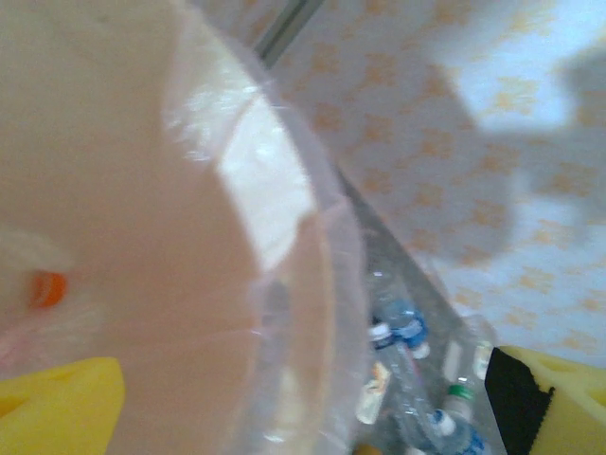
[INFO] the pinkish bin at (313,246) sideways distance from gripper: right 0.2 inches
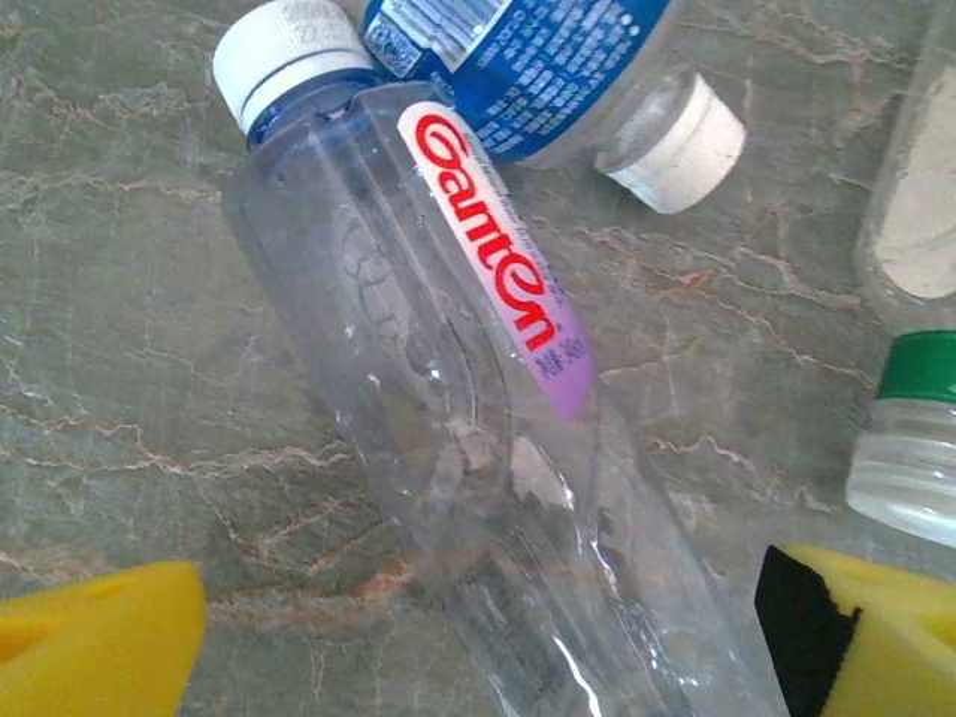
[INFO] the green-capped bottle at (911,448) sideways distance from gripper: right 4.1 inches
